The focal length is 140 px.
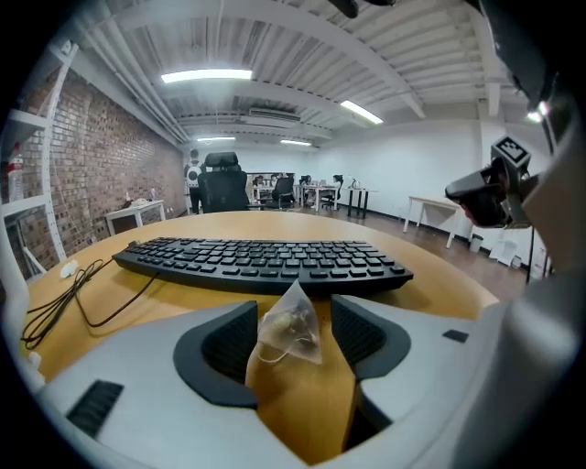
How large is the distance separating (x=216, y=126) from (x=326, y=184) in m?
3.764

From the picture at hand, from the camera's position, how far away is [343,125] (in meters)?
3.799

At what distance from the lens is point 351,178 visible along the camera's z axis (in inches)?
126.78

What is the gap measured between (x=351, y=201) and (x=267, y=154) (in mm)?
3639

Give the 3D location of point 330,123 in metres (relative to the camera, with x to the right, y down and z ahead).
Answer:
(1.171, -3.516, 3.670)

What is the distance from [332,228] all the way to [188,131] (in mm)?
5224

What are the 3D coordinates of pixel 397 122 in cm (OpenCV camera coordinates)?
(262.4, -281.1, 244.4)

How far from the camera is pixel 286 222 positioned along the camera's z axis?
43.5 centimetres

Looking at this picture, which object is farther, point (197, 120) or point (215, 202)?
point (197, 120)

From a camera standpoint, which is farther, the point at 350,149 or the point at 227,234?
the point at 350,149

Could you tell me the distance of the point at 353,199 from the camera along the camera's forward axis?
4.175 metres

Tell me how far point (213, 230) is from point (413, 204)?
4.043 meters

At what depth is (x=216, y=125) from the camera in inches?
113.98

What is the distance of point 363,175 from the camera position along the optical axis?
3807mm

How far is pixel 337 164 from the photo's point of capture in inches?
178.08

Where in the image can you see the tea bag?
[290, 324]

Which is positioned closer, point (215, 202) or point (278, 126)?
point (215, 202)

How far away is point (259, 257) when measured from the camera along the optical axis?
0.599ft
